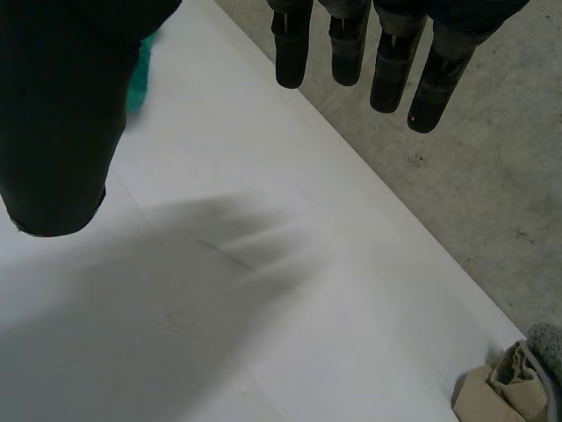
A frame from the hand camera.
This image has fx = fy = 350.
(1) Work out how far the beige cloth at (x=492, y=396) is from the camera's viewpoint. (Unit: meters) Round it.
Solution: 0.26 meters
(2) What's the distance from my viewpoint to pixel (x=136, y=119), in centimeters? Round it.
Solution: 25 centimeters
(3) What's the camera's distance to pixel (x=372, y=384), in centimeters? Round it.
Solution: 22 centimeters
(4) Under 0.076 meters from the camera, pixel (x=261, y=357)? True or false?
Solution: false
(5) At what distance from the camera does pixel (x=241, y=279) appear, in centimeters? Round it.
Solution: 21 centimeters
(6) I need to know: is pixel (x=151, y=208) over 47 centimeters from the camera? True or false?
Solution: false
